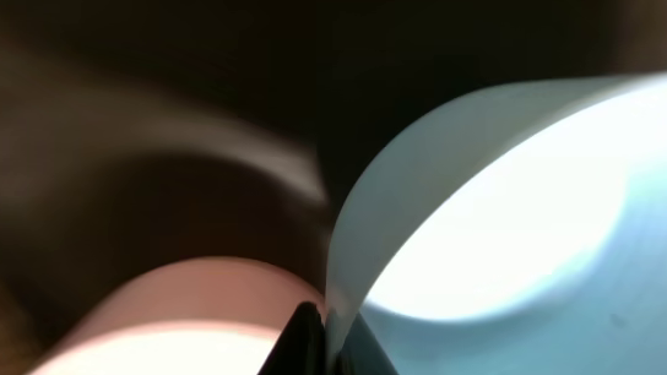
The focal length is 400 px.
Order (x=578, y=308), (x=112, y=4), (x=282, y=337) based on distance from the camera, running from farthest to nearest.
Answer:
(x=578, y=308) → (x=112, y=4) → (x=282, y=337)

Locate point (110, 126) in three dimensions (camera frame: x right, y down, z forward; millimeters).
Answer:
(-69, -19, 120)

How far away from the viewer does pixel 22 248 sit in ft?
0.444

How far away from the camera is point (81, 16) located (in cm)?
10.5

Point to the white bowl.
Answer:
(158, 347)

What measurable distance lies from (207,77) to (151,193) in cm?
4.4

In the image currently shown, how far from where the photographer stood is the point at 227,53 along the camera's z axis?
0.114 meters

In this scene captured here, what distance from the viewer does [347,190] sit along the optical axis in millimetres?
139

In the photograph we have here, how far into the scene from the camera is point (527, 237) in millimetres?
122

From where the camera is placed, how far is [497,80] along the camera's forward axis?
0.127 meters

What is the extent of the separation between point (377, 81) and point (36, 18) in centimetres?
9.7

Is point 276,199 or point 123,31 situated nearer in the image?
point 123,31

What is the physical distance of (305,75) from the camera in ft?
0.392

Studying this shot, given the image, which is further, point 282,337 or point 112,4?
point 112,4

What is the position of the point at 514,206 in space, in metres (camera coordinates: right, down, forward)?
(0.052, 0.005, 0.117)

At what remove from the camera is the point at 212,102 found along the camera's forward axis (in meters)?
0.120

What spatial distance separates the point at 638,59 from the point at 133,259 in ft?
0.600

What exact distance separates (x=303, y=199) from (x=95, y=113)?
2.78 inches
